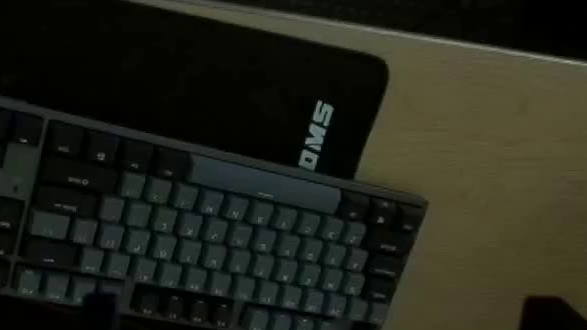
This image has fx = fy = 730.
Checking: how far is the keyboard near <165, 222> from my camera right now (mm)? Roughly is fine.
507mm
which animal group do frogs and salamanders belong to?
Frogs and salamanders are amphibians.
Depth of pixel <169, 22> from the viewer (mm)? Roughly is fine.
485mm
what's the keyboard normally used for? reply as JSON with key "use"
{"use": "typing text and commands into a computer"}
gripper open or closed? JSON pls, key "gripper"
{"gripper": "open"}
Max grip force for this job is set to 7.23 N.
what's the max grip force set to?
7.23 N
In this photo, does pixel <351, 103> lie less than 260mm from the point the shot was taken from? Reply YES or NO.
NO
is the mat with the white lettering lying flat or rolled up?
lying flat
